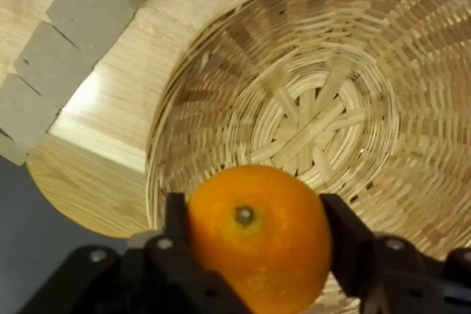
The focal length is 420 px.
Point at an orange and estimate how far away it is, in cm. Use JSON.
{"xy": [269, 254], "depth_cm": 13.4}
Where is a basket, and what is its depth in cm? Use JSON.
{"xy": [327, 127], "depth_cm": 26.3}
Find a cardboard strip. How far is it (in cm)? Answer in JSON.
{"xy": [55, 57], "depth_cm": 28.3}
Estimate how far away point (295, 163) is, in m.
0.276
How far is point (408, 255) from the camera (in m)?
0.118
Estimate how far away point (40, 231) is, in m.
1.681
